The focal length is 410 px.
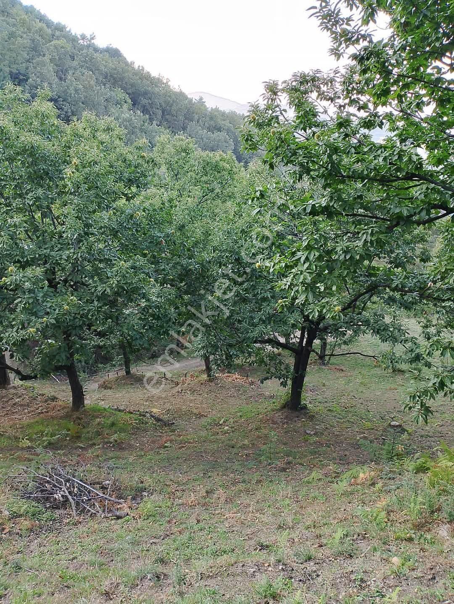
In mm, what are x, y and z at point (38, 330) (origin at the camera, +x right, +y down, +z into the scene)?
(-3701, 552, 8023)

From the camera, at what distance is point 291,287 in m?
6.02

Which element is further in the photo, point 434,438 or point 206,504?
point 434,438

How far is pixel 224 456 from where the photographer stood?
9.93m

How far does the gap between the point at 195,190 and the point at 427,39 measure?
47.3ft

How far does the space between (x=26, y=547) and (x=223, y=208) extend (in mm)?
12743

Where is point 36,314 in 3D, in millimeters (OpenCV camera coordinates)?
(-3683, 235, 7914)

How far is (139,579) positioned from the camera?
4.69 m

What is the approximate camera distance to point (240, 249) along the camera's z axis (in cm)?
969

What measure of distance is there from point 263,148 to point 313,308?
266cm

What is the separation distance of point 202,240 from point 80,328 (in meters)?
3.73

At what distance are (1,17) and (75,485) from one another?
78.4m

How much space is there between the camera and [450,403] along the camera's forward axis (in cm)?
1362

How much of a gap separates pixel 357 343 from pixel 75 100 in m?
52.9

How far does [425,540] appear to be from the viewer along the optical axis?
15.2 feet

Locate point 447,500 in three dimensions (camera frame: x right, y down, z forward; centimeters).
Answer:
(286, 256, 530)

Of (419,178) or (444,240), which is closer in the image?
(419,178)

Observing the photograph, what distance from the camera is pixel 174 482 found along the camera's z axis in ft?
26.9

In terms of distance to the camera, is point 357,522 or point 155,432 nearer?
point 357,522

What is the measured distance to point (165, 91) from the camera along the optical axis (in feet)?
259

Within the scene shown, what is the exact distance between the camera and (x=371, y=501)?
6.16m

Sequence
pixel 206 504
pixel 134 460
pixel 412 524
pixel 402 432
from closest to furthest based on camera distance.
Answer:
pixel 412 524
pixel 206 504
pixel 134 460
pixel 402 432

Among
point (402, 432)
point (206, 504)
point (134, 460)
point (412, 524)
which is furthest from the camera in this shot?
point (402, 432)
